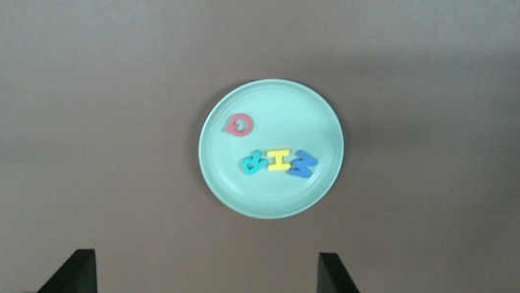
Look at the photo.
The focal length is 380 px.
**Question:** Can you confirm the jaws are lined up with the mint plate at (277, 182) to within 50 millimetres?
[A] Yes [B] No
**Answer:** [B] No

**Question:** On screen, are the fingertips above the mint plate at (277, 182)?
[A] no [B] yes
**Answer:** [A] no

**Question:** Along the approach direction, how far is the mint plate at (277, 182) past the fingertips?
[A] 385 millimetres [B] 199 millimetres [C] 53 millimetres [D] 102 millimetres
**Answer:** [A] 385 millimetres

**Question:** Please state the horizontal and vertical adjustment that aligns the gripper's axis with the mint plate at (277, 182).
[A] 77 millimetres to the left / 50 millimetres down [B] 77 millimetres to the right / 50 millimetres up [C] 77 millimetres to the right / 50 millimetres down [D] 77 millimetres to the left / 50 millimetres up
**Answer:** [C] 77 millimetres to the right / 50 millimetres down

